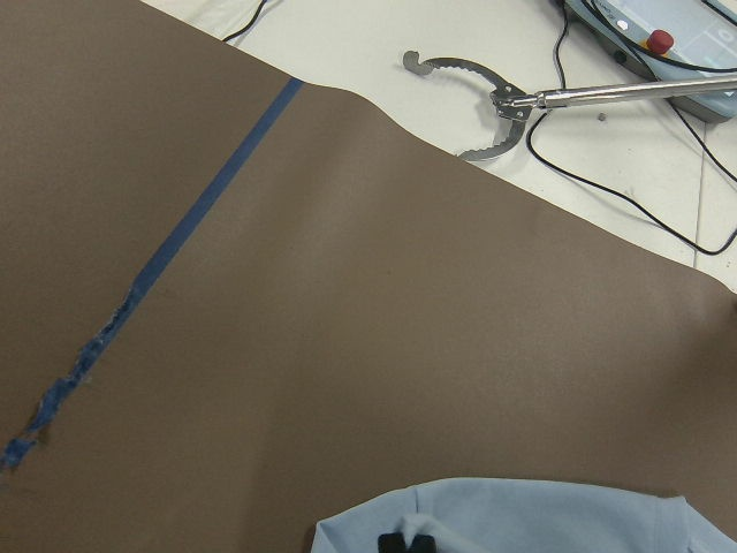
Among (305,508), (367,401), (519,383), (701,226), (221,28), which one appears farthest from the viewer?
(701,226)

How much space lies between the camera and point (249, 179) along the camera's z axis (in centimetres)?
34.6

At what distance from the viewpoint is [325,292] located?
1.053ft

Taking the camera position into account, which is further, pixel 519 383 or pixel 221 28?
pixel 221 28

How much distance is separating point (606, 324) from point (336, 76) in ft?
1.202

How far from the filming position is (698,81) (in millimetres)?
630

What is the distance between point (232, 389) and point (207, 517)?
62 millimetres

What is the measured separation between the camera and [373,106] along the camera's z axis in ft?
1.313

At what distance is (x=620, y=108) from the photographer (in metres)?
0.646

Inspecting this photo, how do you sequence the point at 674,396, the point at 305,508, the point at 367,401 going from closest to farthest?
the point at 305,508 → the point at 367,401 → the point at 674,396

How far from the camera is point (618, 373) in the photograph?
343 mm

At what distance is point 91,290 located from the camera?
0.947ft

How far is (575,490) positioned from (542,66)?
1.706 feet

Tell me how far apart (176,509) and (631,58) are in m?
0.702

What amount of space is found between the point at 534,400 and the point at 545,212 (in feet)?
0.474

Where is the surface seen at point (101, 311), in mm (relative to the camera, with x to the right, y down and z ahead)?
(-142, 17, 285)

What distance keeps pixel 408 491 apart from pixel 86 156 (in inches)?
10.67

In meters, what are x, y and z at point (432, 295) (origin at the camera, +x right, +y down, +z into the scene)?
(0.040, 0.010, 0.338)

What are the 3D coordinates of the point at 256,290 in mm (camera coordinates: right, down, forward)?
(-65, 7, 311)

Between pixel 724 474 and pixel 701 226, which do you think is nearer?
pixel 724 474

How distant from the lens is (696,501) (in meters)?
0.314

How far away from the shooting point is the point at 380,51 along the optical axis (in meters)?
0.590

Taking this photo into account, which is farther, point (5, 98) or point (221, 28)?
point (221, 28)
